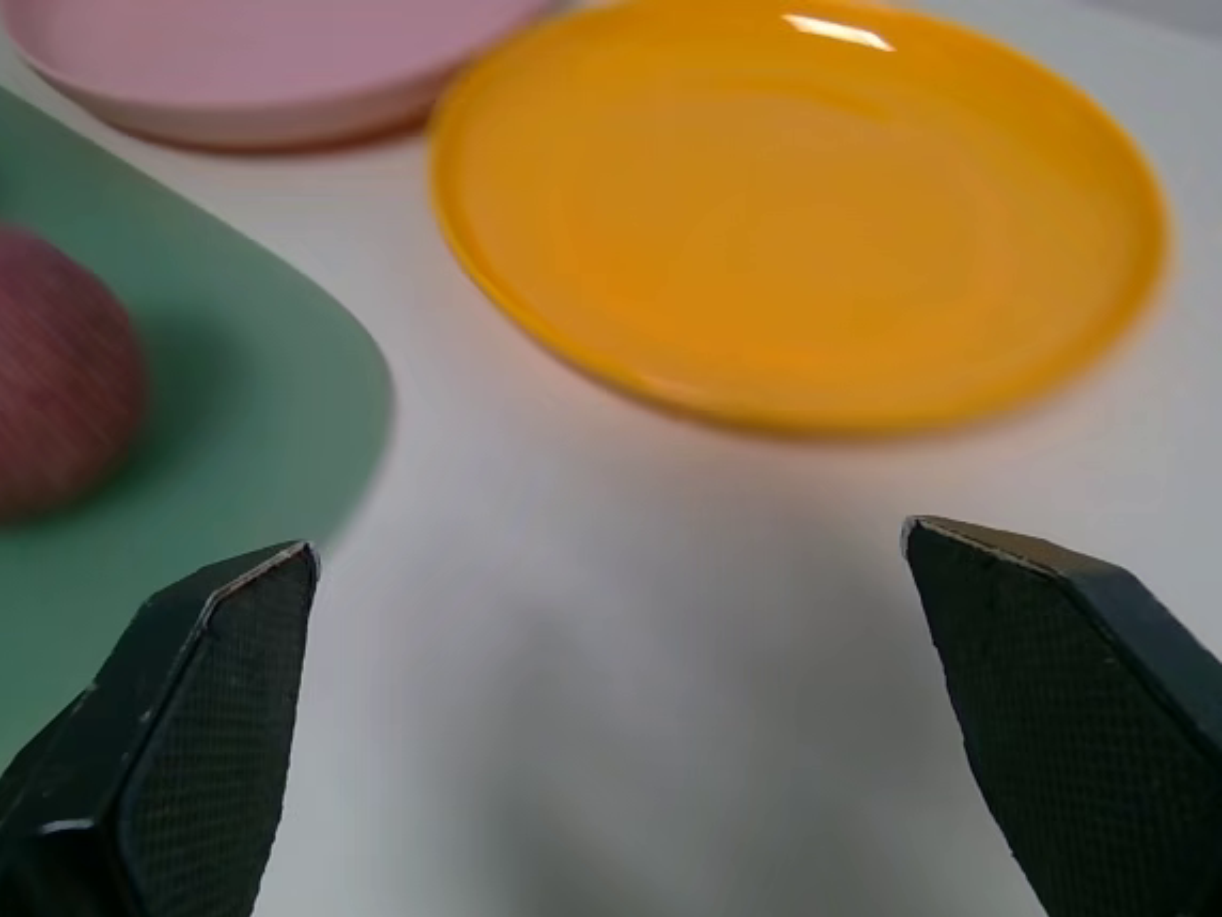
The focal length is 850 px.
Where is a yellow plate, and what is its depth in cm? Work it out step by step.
Location: (795, 193)
Opposite edges: (439, 218), (1167, 218)
Span in pixels = 1167 − 439 = 728 px
Real span ≈ 20.6 cm
Distance = focal length × real span ÷ span in pixels = 850 × 20.6 ÷ 728 = 24.1 cm
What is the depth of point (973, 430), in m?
0.209
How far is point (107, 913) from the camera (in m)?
0.057
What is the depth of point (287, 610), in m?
0.090
